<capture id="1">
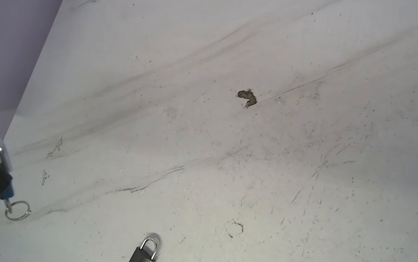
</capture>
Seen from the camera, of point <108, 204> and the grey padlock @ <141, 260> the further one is point <108, 204>.
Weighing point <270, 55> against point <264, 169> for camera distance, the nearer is point <264, 169>.
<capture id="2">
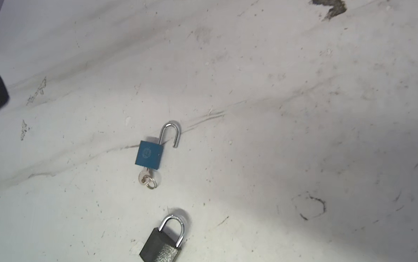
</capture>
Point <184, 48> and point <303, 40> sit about 0.120 m from each other.
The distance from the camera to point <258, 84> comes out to 0.230 m.
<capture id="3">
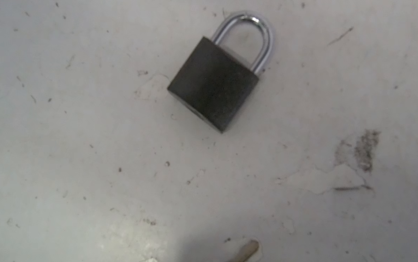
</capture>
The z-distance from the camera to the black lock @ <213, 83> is 0.106 m.
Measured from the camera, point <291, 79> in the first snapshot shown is 0.333 m away.
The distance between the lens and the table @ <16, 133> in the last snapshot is 0.120 m.
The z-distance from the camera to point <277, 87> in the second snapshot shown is 0.223 m.
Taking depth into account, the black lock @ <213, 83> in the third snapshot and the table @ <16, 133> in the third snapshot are 0.104 m apart.
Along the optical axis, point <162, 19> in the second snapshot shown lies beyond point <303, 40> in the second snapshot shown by 0.065 m.
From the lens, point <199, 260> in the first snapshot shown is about 0.290 m away.
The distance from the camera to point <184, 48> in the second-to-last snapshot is 0.269 m.
